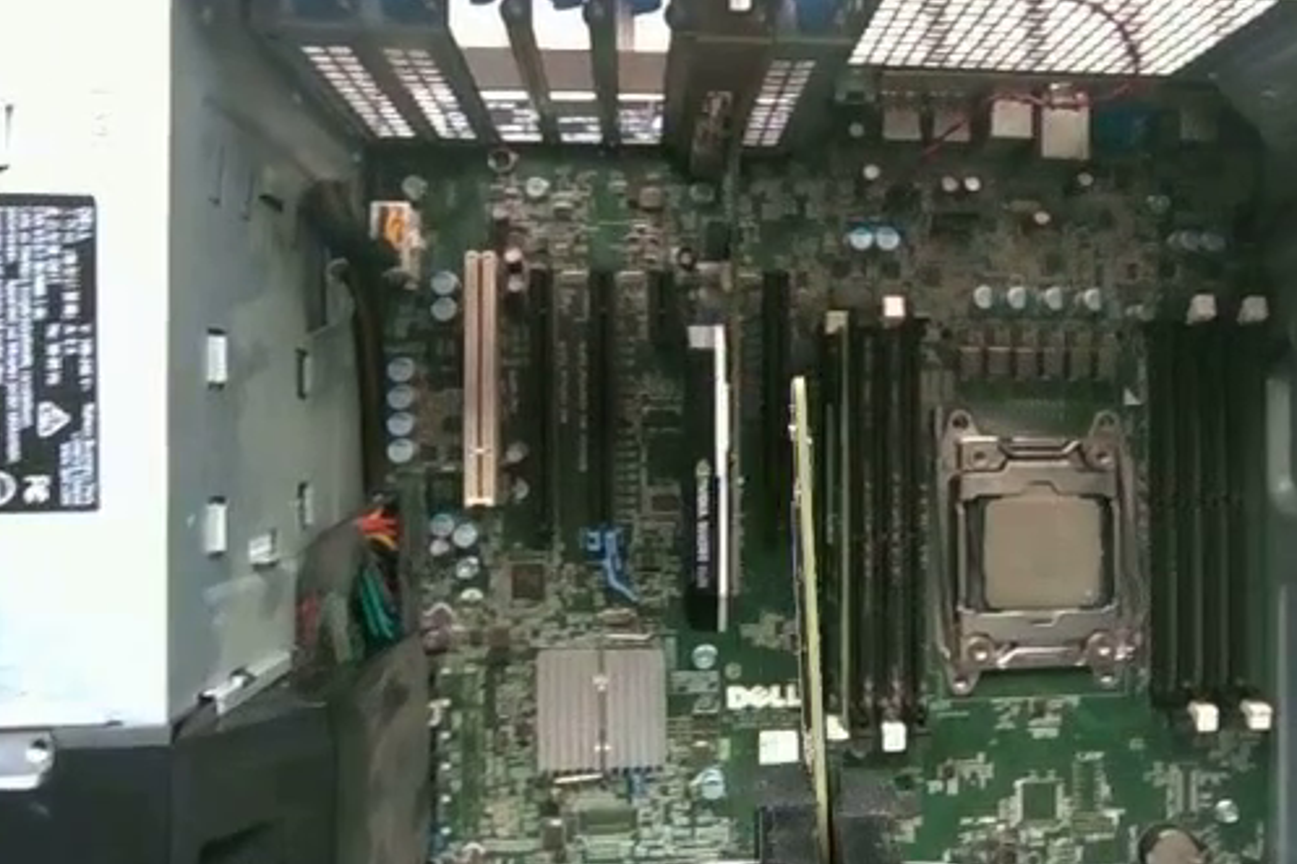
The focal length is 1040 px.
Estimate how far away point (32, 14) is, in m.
0.21
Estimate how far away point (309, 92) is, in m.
0.29
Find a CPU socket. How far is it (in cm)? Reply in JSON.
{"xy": [1039, 549], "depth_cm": 37.2}
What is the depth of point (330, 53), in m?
0.27
